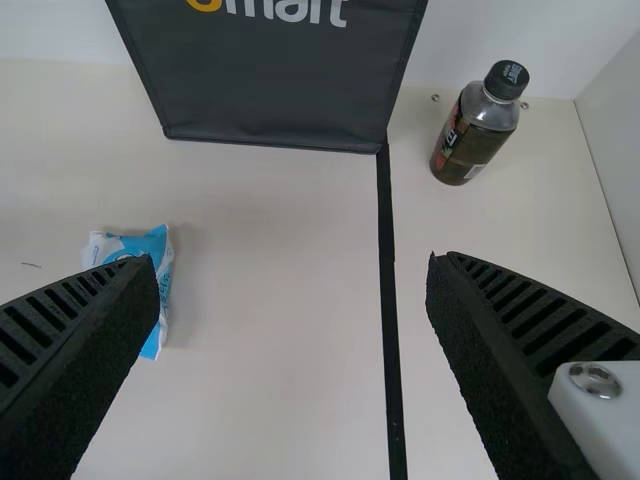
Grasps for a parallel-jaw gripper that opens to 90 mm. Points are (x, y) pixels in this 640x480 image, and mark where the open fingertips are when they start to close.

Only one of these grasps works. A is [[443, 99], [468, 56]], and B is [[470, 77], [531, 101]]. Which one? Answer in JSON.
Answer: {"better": "B", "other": "misses"}

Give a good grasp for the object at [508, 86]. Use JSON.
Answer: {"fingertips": [[465, 73], [523, 121]]}

